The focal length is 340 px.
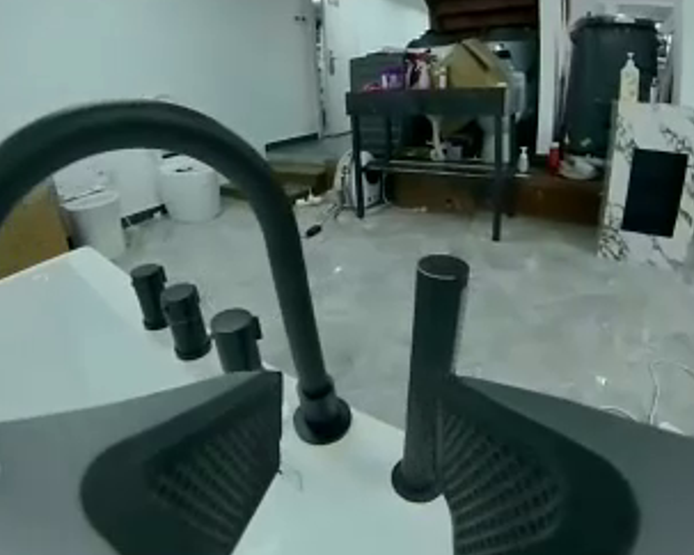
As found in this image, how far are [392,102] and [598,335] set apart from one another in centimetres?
164.5

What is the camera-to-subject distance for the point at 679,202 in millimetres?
1254

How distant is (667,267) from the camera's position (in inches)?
55.29

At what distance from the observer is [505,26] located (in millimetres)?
3082

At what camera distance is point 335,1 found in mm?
3605

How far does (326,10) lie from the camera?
3543mm

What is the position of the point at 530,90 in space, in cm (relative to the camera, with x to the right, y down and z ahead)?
(157.8, -154.7, 244.8)

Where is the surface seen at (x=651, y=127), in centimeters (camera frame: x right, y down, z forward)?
(142.8, -63.8, 118.4)

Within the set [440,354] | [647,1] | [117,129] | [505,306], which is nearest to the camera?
[117,129]

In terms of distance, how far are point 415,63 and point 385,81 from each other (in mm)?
371

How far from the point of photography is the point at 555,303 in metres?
1.371

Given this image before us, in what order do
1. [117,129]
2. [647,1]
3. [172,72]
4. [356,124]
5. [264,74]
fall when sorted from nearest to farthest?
[117,129]
[356,124]
[172,72]
[264,74]
[647,1]

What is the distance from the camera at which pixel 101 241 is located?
201.6 centimetres

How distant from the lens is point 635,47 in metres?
1.432

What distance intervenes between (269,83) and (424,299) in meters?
3.981

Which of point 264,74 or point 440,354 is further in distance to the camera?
point 264,74

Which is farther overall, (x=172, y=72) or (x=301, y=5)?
(x=301, y=5)

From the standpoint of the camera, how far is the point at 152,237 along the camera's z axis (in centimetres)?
240.3

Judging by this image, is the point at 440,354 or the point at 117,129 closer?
the point at 117,129

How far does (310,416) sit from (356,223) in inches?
81.87

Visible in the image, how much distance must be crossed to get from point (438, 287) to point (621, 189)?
1842 mm

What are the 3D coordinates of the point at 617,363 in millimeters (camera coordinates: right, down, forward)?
(929, 335, 1032)

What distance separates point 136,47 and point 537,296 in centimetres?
330.3
